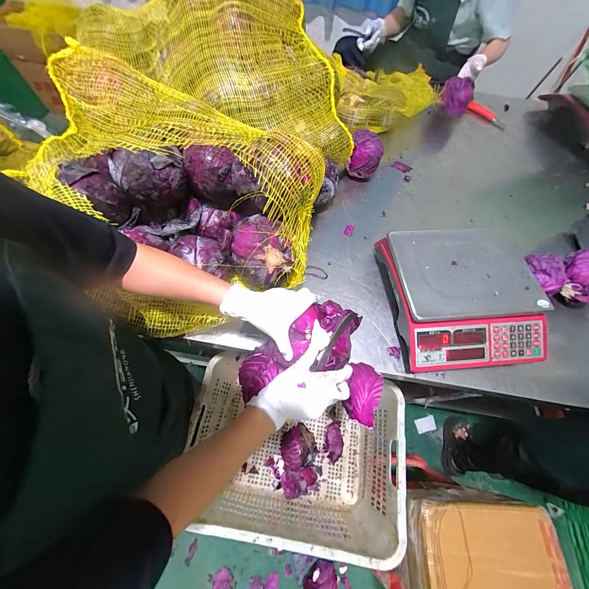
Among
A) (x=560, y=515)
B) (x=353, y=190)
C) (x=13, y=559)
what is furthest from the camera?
(x=560, y=515)

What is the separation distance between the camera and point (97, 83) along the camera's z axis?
1.641 ft

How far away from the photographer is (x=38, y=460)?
194 millimetres

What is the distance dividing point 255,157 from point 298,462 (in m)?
0.885

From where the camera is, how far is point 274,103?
622 millimetres

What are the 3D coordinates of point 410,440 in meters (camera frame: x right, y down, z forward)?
(0.525, 0.659, 1.124)

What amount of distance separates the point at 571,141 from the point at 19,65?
3.162m

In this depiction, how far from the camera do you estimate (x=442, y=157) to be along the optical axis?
90.4cm

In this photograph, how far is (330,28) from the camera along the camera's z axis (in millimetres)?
1519

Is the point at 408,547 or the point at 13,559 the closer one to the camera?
the point at 13,559

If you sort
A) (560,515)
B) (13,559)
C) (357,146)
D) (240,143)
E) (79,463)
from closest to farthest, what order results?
(13,559)
(79,463)
(240,143)
(357,146)
(560,515)

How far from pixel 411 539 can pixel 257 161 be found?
0.868 m

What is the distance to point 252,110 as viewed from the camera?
61.8 cm

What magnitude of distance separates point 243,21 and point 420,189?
64.0cm

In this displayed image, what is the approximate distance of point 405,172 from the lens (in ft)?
2.733

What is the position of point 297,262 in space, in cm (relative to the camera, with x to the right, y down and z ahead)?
(0.7, -6.7, 52.1)

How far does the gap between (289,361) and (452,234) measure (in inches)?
18.83

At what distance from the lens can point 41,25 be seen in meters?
1.515

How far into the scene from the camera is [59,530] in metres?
0.197

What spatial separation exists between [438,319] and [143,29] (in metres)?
0.974

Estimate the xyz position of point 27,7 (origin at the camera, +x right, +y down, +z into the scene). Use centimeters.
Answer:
(-160.5, -172.5, 149.7)

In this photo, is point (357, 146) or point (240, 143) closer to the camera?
point (240, 143)

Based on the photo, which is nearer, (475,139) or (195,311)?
(195,311)
